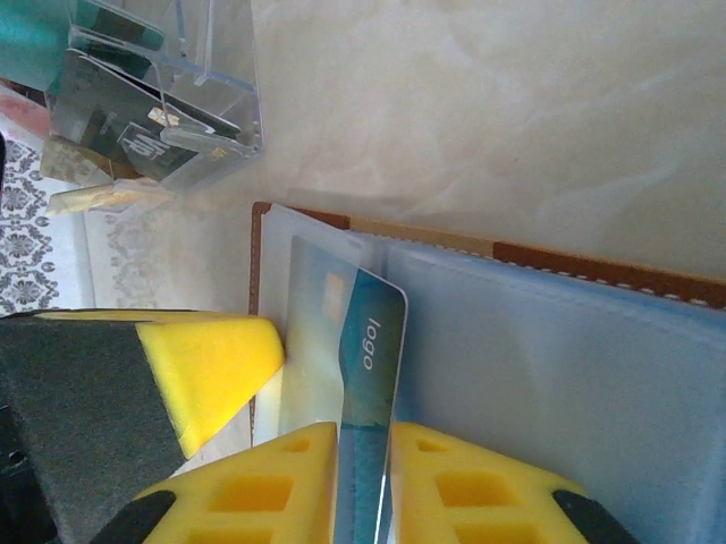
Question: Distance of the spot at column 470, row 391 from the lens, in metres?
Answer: about 0.080 m

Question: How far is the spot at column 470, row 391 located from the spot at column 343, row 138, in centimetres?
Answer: about 7.2 cm

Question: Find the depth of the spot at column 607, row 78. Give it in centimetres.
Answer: about 6.5 cm

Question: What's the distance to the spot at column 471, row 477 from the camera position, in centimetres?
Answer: about 7.0 cm

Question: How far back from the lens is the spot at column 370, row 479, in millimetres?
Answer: about 98 mm

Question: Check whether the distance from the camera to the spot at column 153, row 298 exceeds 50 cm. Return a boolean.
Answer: false

